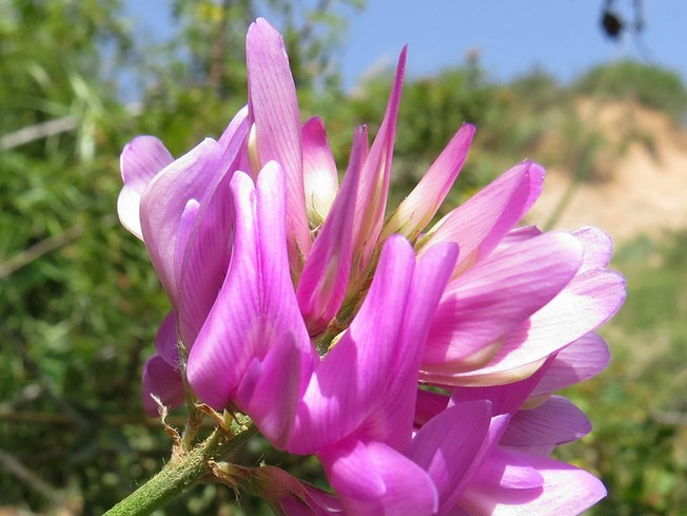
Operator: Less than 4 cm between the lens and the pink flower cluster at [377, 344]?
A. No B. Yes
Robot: A. No
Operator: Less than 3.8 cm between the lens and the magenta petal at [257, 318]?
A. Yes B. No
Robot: B. No
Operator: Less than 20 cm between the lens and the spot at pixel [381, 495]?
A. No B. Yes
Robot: B. Yes
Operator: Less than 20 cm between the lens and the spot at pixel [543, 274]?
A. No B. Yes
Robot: B. Yes
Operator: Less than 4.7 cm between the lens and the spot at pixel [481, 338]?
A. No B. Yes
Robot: A. No
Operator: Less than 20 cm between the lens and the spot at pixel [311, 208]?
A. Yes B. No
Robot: A. Yes
